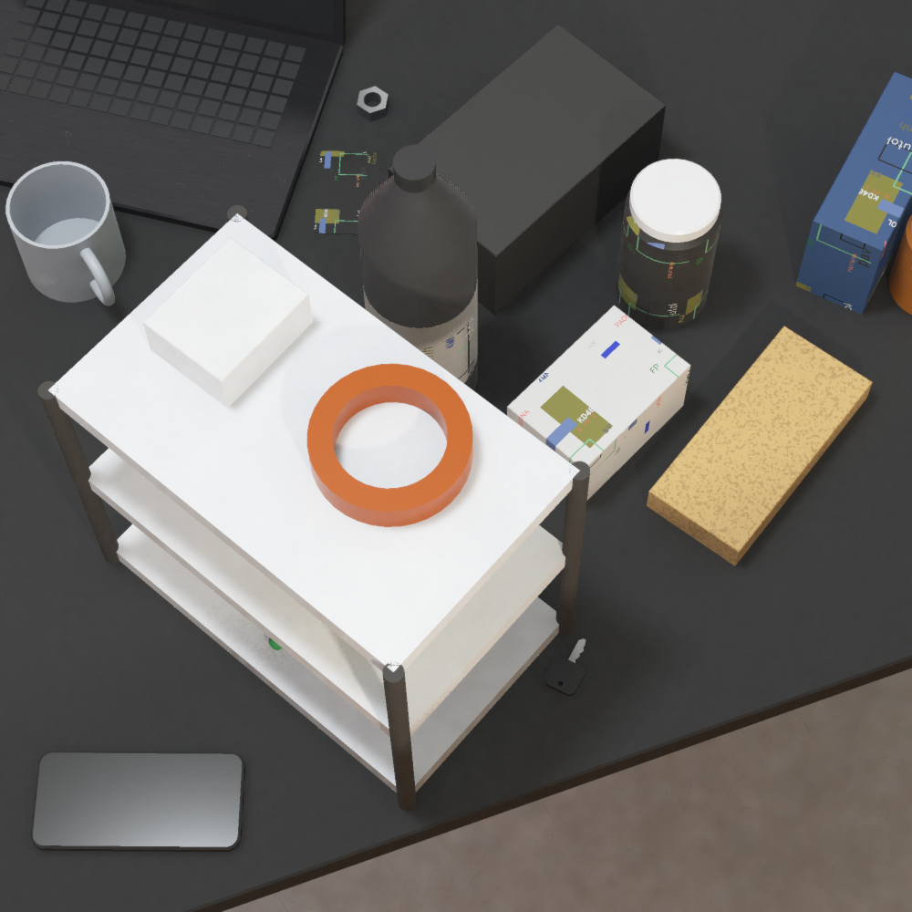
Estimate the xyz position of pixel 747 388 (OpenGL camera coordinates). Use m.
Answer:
(0.238, 0.055, -1.685)

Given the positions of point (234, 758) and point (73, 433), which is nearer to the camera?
point (73, 433)

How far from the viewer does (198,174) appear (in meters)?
1.804

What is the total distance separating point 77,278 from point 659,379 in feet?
1.623

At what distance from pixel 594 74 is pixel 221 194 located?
1.109 ft

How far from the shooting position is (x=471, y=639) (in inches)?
57.54

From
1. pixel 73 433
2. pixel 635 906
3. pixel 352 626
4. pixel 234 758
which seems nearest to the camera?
pixel 352 626

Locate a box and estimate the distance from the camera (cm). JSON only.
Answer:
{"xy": [228, 322], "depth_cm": 138.3}

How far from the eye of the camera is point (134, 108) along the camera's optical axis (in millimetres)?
1834

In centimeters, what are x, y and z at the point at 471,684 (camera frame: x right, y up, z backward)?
(1.2, -17.5, -158.5)

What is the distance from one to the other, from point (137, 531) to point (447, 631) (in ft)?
1.029

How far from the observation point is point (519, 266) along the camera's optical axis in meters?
1.719

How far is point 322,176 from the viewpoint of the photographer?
181.5 centimetres

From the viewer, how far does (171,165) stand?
1.808m

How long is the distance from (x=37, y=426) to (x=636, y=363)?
496 millimetres

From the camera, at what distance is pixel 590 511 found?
1.669 m

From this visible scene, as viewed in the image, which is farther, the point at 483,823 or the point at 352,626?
the point at 483,823

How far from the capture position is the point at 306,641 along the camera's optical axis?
4.797 feet
